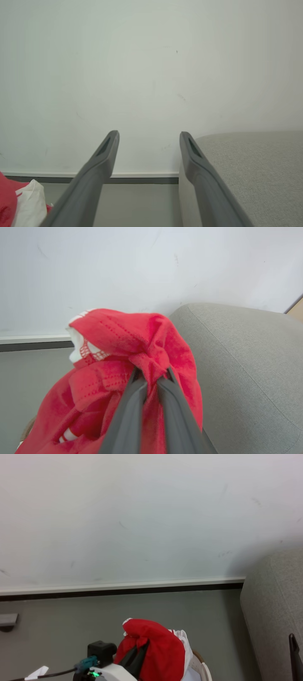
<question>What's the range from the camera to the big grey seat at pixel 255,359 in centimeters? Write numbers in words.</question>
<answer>Forty-three centimetres.</answer>
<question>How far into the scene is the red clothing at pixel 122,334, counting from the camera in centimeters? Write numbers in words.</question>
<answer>Nine centimetres.</answer>
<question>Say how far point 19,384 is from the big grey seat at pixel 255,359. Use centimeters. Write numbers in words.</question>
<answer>Seventy-four centimetres.</answer>
